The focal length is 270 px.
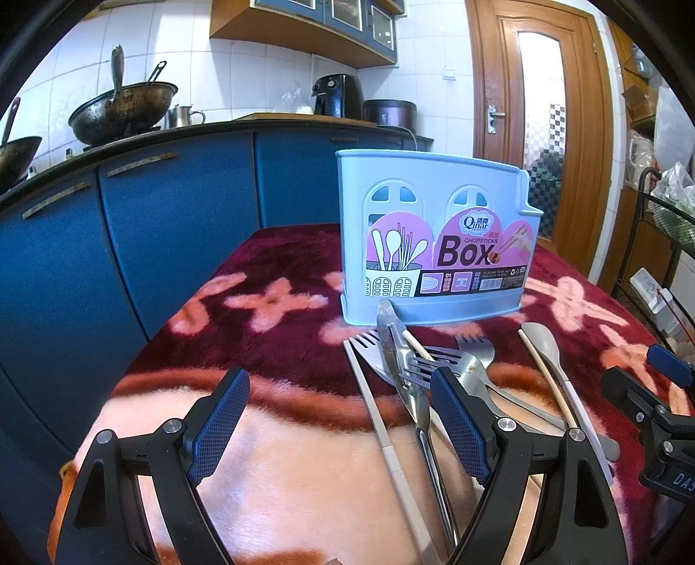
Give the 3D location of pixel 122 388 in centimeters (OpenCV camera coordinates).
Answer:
(-16.3, 6.7, 14.0)

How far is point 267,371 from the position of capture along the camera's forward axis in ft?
0.557

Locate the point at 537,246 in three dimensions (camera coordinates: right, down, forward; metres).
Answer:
(0.379, -0.099, 0.413)

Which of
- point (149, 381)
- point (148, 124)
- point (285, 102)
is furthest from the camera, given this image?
point (285, 102)

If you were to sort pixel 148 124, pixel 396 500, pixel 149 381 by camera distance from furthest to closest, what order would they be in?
pixel 148 124 > pixel 149 381 > pixel 396 500

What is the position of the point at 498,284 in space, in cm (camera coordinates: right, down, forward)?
(14.3, -1.2, 21.6)

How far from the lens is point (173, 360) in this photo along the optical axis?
172 mm

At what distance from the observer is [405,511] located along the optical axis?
90 millimetres

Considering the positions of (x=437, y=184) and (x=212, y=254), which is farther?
(x=212, y=254)

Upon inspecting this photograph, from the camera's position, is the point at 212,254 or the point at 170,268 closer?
the point at 170,268

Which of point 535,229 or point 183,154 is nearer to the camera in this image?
point 535,229

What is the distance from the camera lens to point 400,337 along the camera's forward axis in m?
0.178

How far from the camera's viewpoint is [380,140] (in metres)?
0.984

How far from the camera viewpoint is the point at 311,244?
40.0 centimetres

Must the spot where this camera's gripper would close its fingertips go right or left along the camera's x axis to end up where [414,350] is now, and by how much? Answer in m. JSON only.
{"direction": "right", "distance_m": 0.048}

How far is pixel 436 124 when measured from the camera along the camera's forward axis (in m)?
1.303

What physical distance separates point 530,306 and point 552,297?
0.054 metres

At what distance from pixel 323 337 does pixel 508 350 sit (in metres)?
0.147

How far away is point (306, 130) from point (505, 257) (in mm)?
693

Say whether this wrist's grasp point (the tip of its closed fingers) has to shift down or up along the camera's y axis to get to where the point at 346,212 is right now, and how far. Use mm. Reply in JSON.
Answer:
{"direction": "up", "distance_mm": 96}

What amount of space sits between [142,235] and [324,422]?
51.5 centimetres

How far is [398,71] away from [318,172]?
1.219m

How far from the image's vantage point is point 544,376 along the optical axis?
0.148 m

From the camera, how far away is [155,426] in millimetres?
120

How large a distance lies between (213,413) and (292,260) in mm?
289

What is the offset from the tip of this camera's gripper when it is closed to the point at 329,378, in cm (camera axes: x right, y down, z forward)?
(-0.8, 1.7, 3.5)

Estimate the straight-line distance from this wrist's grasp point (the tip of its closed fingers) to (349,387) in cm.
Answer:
3.6
